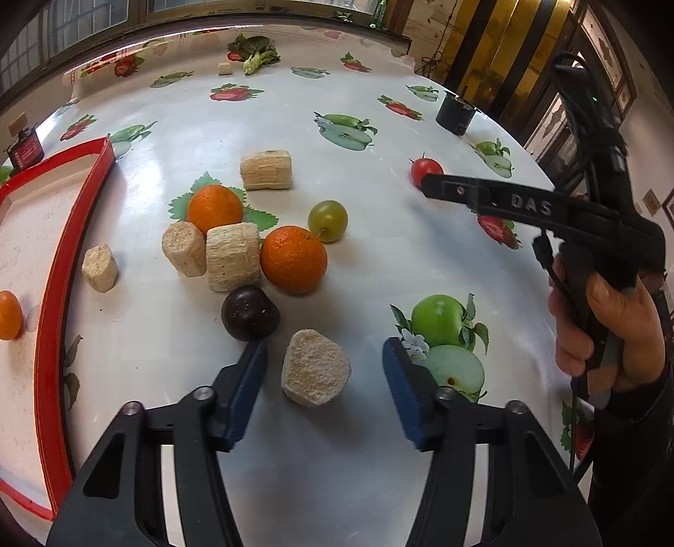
Who's closer to the camera, the spot at (265, 70) or the spot at (526, 301)?
spot at (526, 301)
Give me the range from the camera to the spot at (240, 479). [m] Number only.
0.089
Which is further off, the spot at (230, 446) or the spot at (397, 479)?
spot at (397, 479)
What distance is the spot at (294, 447) from the camera at, in m? Number only.
0.103
Looking at this photo, what's the depth of the spot at (440, 387), in m? Number only.
0.079
